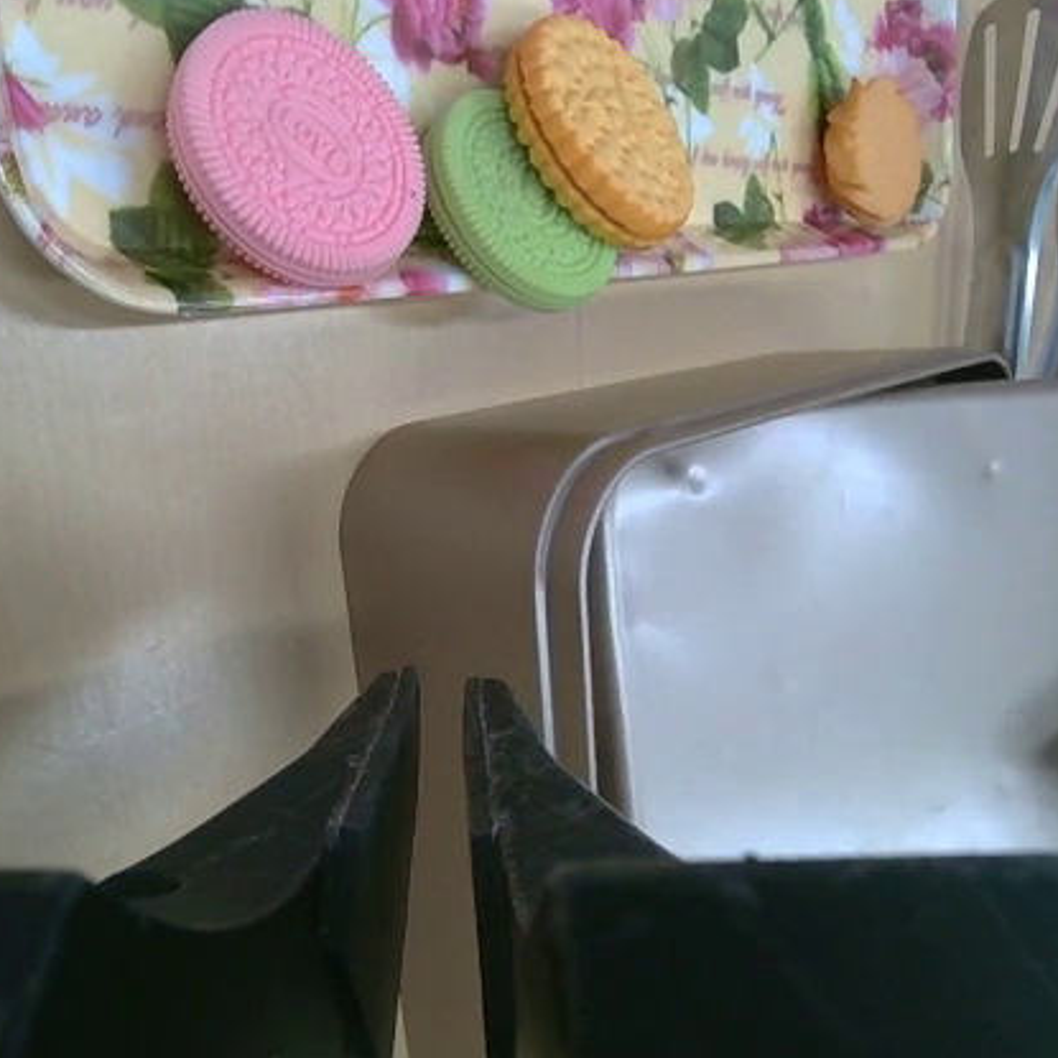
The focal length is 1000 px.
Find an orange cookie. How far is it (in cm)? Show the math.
Pixel: (592, 123)
Endpoints: (539, 21), (657, 241)
Span in pixels = √((657 − 539)² + (241 − 21)²) = 250 px
Physical span ≈ 4.6 cm
Distance from the camera = focal length × physical span / span in pixels = 1000 × 4.6 / 250 = 18.4 cm
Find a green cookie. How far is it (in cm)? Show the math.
Pixel: (498, 212)
Endpoints: (438, 119), (571, 304)
Span in pixels = √((571 − 438)² + (304 − 119)²) = 228 px
Physical span ≈ 4.0 cm
Distance from the camera = focal length × physical span / span in pixels = 1000 × 4.0 / 228 = 17.5 cm
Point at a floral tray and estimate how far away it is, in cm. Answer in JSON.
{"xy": [753, 47], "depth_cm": 25.6}
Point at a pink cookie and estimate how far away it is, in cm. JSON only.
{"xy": [294, 138], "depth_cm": 15.7}
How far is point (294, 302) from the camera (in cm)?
16.1
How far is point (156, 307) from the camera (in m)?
0.14
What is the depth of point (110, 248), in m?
0.15
